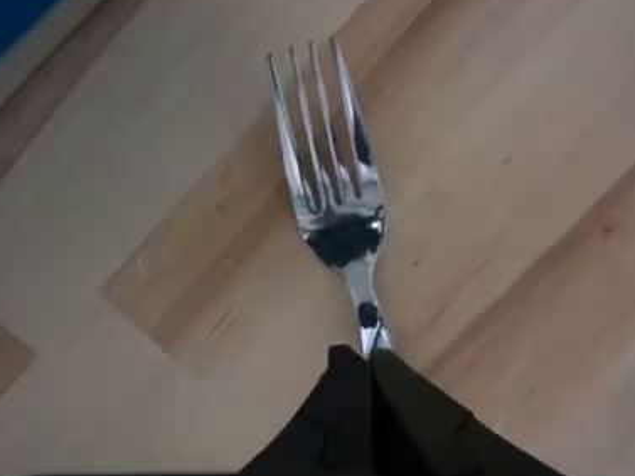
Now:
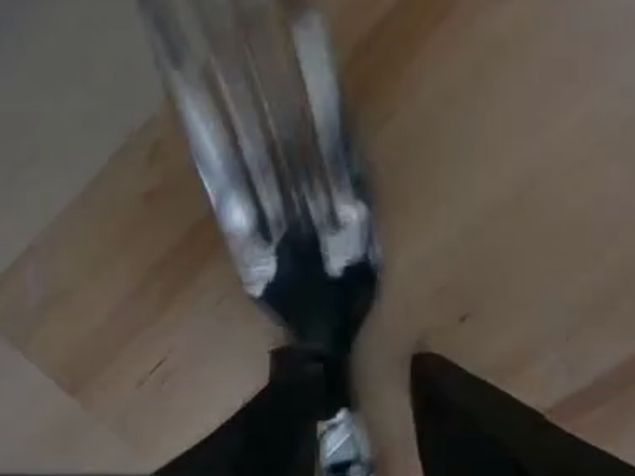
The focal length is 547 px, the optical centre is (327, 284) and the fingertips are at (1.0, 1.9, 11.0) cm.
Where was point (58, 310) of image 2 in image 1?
[158, 286]
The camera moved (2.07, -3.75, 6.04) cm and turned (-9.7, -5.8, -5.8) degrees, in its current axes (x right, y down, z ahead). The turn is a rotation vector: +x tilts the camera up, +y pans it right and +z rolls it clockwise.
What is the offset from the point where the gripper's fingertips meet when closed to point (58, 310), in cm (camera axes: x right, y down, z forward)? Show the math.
Same point in image 1: (158, 286)
Lens distortion: small
Without the rotation = (158, 286) rotated by (9.7, 5.8, 5.8) degrees = (220, 180)
Shift in x = 220 - 58 = 162 px
Pixels from centre = 220 - 327 = -107 px
Depth = (focal length * move right - pixels from centre * move ahead) / shift = (547 * 2.07 - (-107) * 6.04) / 162 = (1132.29 - (-646.28)) / 162 = 1778.57 / 162 = 11.0 cm
Right of the camera = (x - centre x) * depth / focal length = (58 - 327) * 11.0 / 547 = -5.4 cm
Down from the camera = (y - centre y) * depth / focal length = (310 - 284) * 11.0 / 547 = 0.5 cm
Offset = (right, down, depth) - fingertips = (-5.4, 0.5, 11.0) - (1.0, 1.9, 11.0) = (-6.4, -1.4, 0.0) cm
If I closed now, would that point be between the fingertips? no
